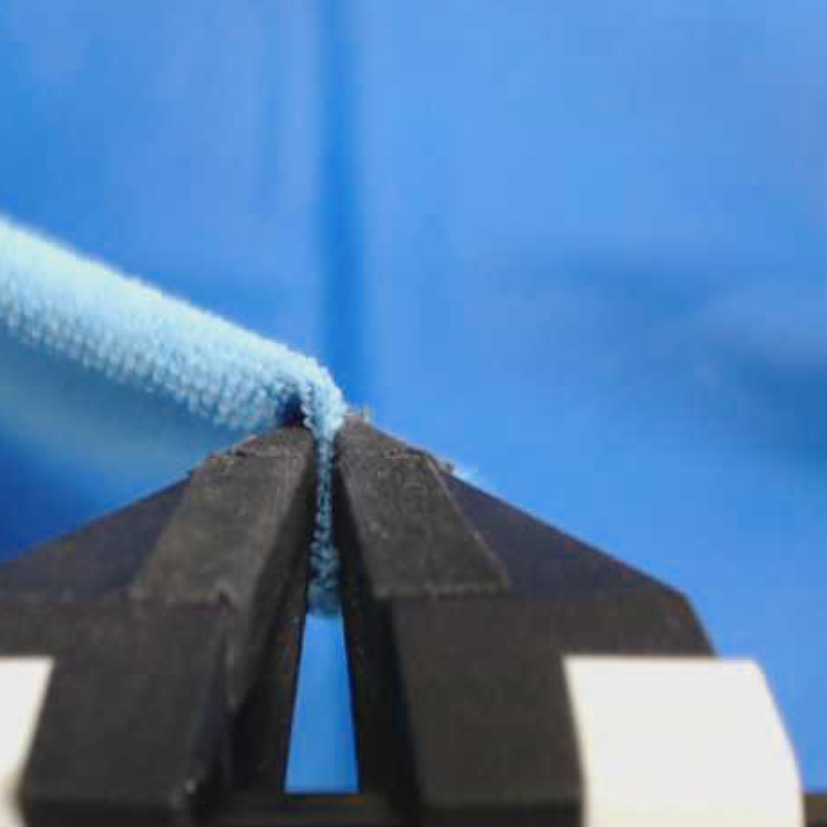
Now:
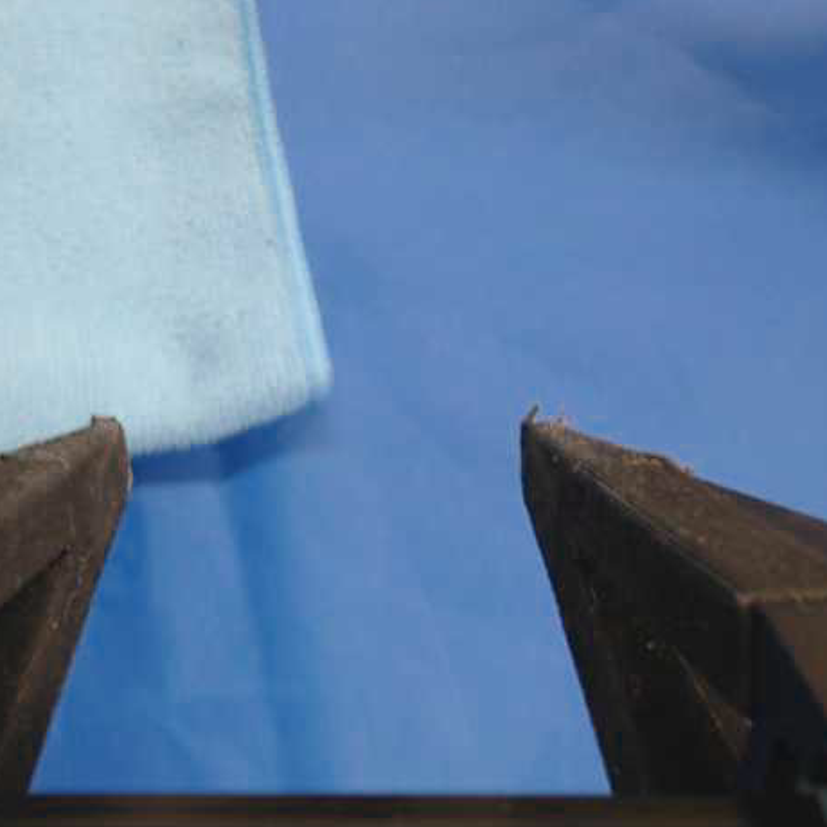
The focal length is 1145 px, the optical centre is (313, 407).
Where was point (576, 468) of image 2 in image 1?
on the gripper
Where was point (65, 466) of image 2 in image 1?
on the gripper
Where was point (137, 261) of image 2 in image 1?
hidden
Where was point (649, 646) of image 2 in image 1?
on the gripper
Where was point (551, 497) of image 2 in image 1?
on the gripper
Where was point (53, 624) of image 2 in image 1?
on the gripper
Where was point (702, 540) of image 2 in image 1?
on the gripper
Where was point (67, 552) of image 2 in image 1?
on the gripper
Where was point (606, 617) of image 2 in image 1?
on the gripper
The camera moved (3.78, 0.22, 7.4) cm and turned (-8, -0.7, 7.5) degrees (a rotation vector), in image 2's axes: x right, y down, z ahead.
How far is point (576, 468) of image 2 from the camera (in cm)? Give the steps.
In image 1: it moves with the camera, so can't triangulate
Estimated depth ≈ 13.8 cm
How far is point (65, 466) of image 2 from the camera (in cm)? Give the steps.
In image 1: it moves with the camera, so can't triangulate
Estimated depth ≈ 13.7 cm
